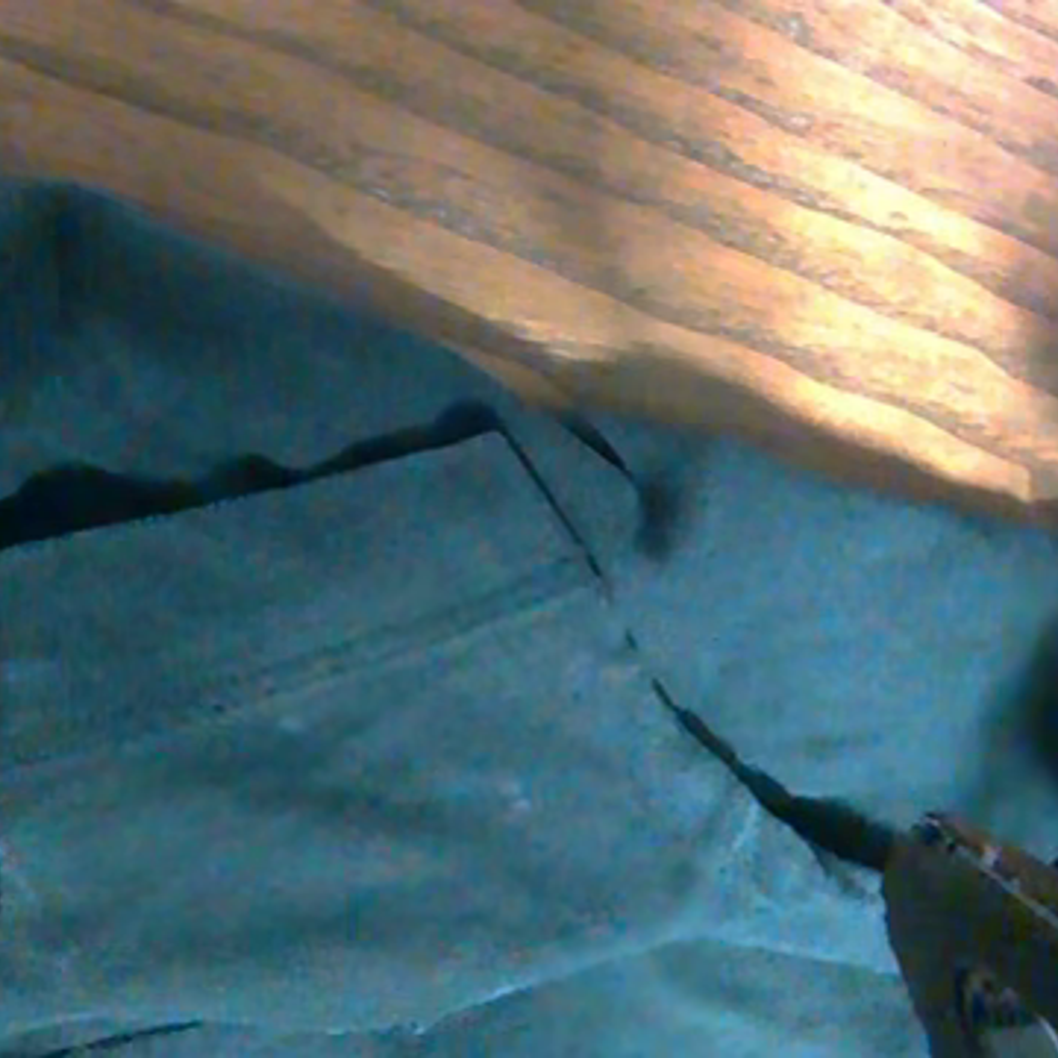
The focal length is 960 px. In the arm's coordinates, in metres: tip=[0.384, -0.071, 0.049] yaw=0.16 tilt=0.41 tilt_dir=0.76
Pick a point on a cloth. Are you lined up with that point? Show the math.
Cloth: pixel (401, 677)
Going straight down, the gripper lands at: (341, 709)
Error right in the image ~ 0.009 m
Error up in the image ~ 0.004 m
Image right, in the arm's axes = (cos(yaw), sin(yaw)) = (cos(0.16), sin(0.16)) = (0.987, 0.159)
Image up, in the arm's axes = (-sin(yaw), cos(yaw)) = (-0.159, 0.987)
Move = error right * image right + error up * image up = 0.009 * (0.987, 0.159) + 0.004 * (-0.159, 0.987) = (0.008, 0.005) m
New position = tip + move = (0.384, -0.071) + (0.008, 0.005) = (0.392, -0.066) m
Length of the move = sqrt(0.008**2 + 0.005**2) = 0.009 m
Lined up (within 0.02 m)? 0.009 < 0.02, so yes
